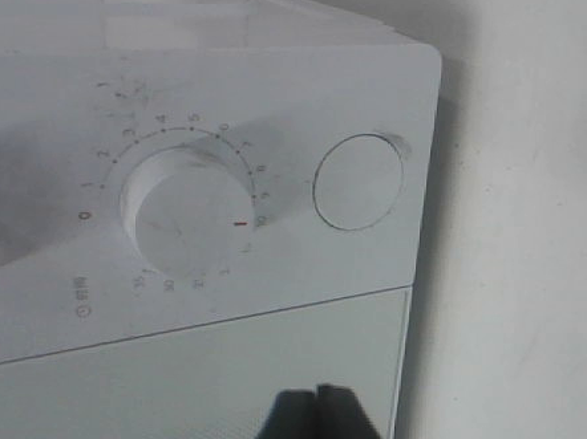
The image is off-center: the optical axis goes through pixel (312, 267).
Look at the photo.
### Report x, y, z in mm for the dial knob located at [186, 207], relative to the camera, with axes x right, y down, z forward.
(-36, -16, 190)

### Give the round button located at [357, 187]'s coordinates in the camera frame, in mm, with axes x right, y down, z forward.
(16, -27, 230)

